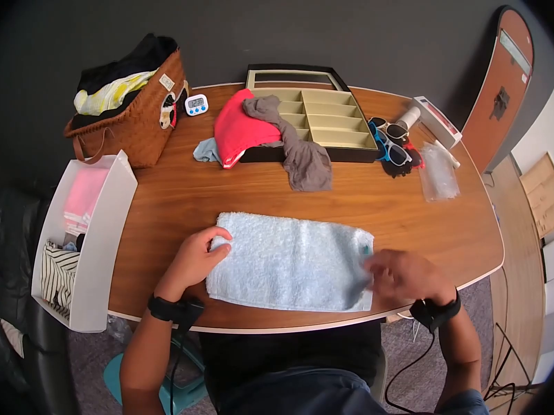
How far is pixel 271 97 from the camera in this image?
49.7cm

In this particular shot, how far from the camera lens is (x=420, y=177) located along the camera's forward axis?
1.586ft

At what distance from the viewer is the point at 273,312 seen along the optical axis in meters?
0.342

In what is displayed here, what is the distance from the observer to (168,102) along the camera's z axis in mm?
432

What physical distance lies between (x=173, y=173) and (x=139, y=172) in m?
0.111

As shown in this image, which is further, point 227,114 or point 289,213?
point 227,114

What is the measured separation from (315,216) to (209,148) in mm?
292

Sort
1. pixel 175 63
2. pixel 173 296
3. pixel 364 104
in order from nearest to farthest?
pixel 173 296
pixel 175 63
pixel 364 104

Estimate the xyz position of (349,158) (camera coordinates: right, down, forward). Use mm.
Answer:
(198, -133, 553)

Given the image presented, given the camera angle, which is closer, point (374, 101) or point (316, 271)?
point (316, 271)

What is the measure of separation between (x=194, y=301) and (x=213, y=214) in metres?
0.178

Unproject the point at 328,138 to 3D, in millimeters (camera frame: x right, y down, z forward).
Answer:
(131, -173, 508)

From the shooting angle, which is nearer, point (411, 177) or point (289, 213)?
point (289, 213)

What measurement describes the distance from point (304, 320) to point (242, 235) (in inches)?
7.72

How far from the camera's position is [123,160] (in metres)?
0.372

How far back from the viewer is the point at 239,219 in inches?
15.92

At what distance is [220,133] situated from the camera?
1.547 feet

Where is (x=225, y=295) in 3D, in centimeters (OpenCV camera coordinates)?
(-9.0, 15.4, 34.3)

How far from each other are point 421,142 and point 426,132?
62 millimetres

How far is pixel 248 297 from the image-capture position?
343 millimetres

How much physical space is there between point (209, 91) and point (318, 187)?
47.5cm

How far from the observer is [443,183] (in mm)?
466

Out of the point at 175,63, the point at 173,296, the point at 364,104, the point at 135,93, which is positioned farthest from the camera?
the point at 364,104
